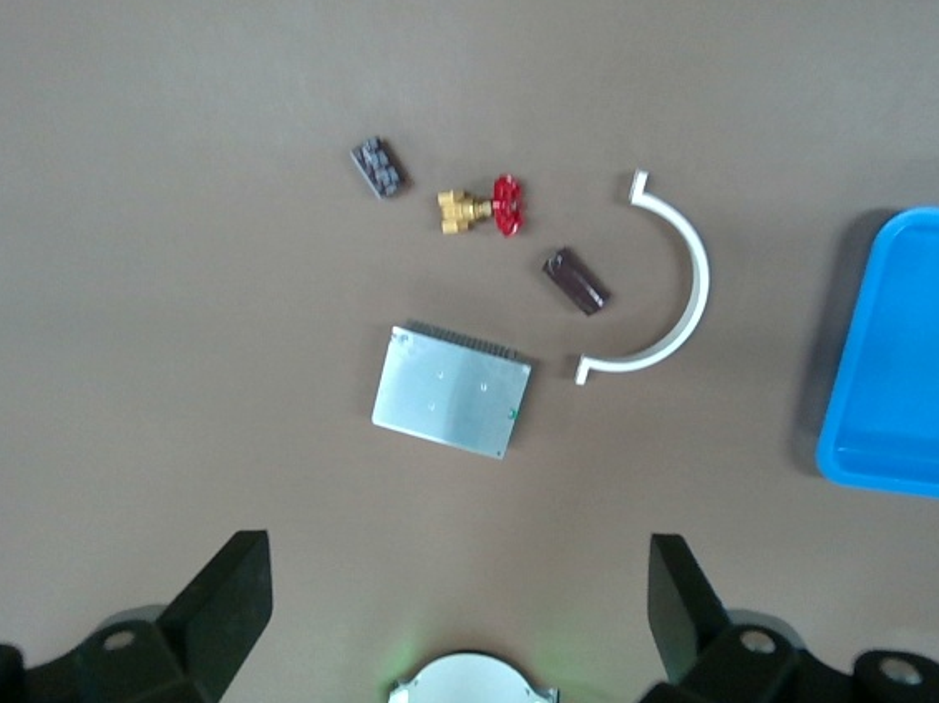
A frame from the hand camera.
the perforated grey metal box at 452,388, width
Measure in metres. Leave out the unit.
0.130
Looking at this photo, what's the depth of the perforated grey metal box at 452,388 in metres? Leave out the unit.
0.595
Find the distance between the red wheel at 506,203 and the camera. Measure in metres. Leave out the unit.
0.540
